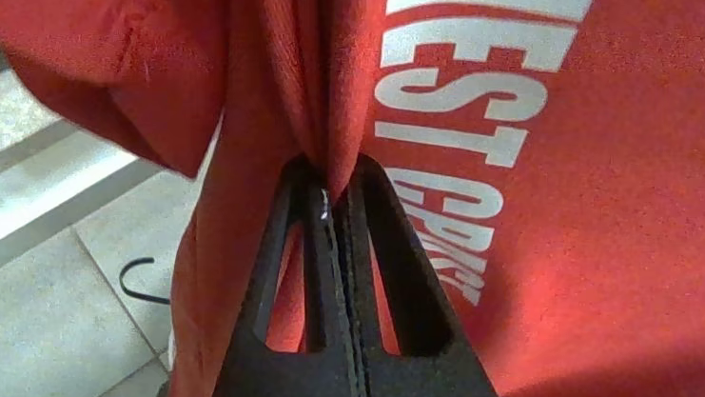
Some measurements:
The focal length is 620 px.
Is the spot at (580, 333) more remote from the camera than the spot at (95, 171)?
No
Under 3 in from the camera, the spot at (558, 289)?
No
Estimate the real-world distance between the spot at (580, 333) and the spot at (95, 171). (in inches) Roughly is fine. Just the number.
31
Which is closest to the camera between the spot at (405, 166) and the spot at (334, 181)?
spot at (334, 181)
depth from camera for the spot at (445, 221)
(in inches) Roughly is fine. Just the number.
6
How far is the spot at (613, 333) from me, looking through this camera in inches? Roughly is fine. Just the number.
7
